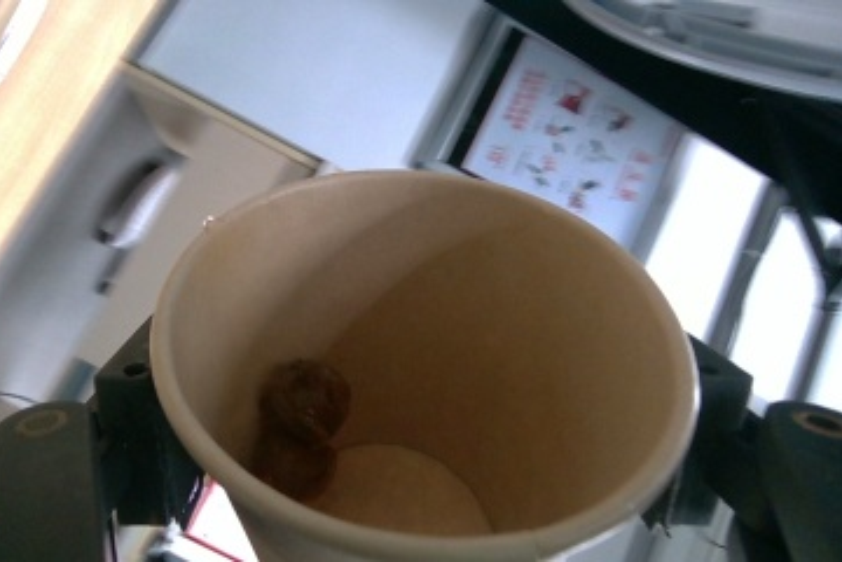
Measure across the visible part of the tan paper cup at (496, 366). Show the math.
Physical size ≈ 7.1 cm
Edges: (153, 366), (693, 366)
Size in the image = 693 - 153 = 540 px
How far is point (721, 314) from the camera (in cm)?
151.7
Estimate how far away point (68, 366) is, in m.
1.329
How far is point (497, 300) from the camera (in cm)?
11.2
